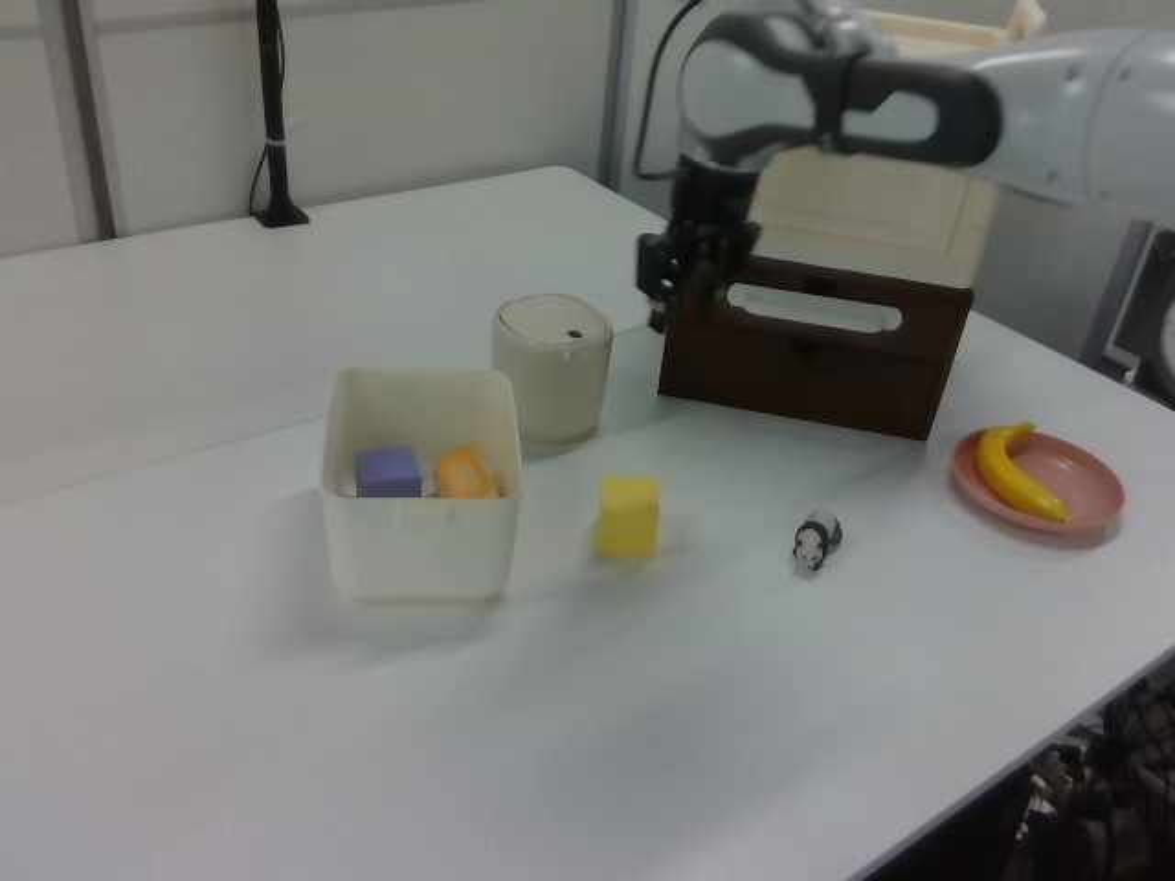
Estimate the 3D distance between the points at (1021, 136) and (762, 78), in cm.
18.3
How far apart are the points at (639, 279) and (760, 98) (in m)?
0.283
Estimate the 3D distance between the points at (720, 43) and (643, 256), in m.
0.252
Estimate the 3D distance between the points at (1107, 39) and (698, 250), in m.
0.417
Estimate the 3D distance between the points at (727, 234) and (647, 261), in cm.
8.6
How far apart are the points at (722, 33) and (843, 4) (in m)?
0.123
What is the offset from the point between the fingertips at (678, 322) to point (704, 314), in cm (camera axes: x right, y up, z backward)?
2.6, 0.8, -0.7
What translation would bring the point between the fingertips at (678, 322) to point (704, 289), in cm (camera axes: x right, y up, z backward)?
2.5, 3.2, 0.2
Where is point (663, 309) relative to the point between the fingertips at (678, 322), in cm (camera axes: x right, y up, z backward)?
-1.7, 0.8, 3.8
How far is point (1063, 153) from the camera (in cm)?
66.9
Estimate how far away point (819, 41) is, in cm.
81.1
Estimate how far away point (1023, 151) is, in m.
0.683
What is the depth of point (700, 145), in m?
0.951
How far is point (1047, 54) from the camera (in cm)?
67.3
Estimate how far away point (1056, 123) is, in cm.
66.6
